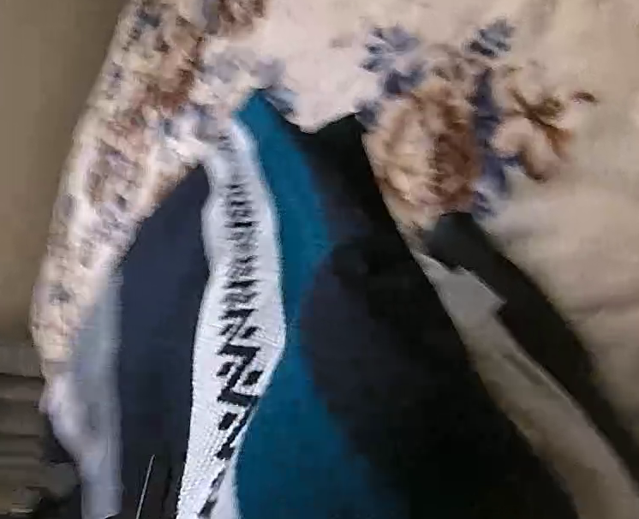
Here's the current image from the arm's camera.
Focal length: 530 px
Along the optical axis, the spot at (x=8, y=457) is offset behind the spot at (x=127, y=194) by 0.7 m.
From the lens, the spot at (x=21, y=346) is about 1.4 m away.
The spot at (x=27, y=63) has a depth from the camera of 1.0 m.
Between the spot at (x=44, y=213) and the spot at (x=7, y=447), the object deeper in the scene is the spot at (x=7, y=447).
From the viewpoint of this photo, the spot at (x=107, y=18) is 1.1 m away.
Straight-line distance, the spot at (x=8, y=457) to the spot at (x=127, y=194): 1.4 m.
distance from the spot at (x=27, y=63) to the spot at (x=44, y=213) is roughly 0.4 m
